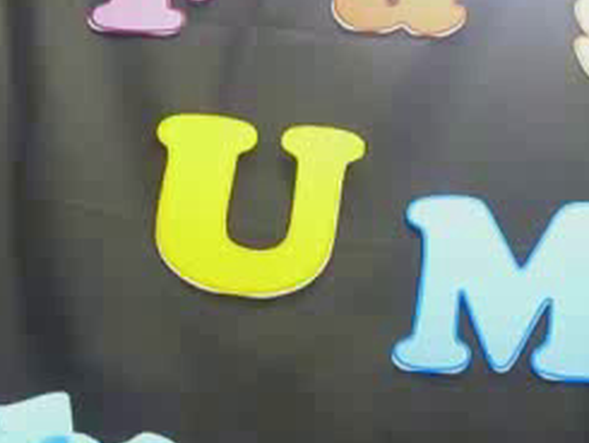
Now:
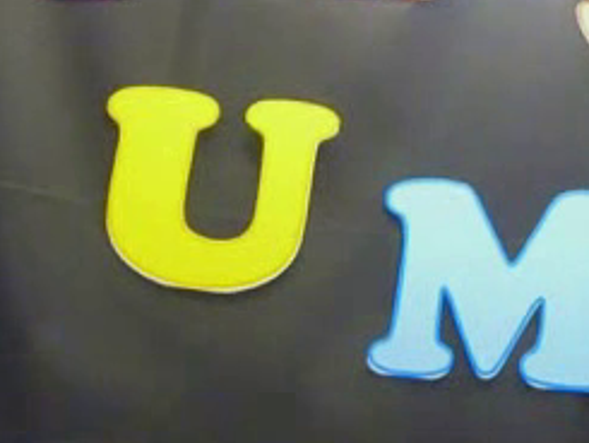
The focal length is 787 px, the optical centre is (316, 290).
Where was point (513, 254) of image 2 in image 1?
[522, 260]
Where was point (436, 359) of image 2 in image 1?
[455, 356]
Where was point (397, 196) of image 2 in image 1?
[417, 211]
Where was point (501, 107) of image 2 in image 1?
[509, 131]
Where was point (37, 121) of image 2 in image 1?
[93, 144]
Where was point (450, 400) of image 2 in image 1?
[469, 393]
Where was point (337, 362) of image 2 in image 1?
[366, 359]
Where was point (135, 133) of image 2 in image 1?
[182, 155]
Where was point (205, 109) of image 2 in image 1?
[244, 134]
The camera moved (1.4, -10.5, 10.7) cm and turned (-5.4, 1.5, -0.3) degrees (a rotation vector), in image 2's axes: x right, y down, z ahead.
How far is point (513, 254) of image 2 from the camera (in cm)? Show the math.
Match in image 1: (522, 260)
Lens distortion: too large to triangulate
Depth by eye ≈ 107.3 cm
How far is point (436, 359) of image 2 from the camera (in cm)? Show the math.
Match in image 1: (455, 356)
Lens distortion: too large to triangulate
Depth by eye ≈ 105.4 cm
